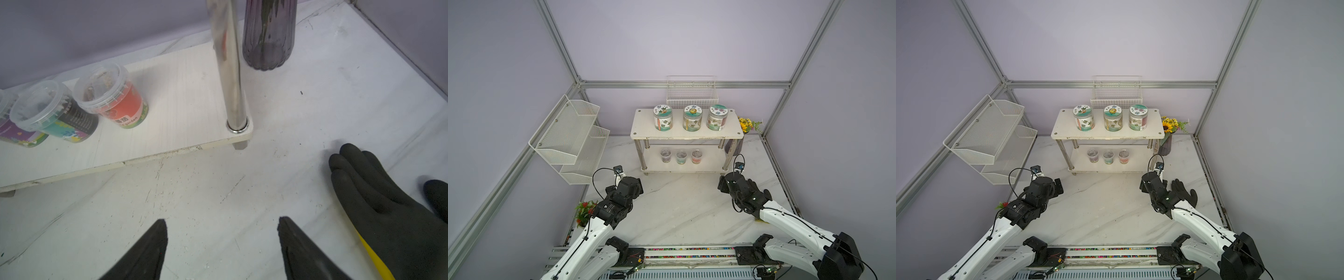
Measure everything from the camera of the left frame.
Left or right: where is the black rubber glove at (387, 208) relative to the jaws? right
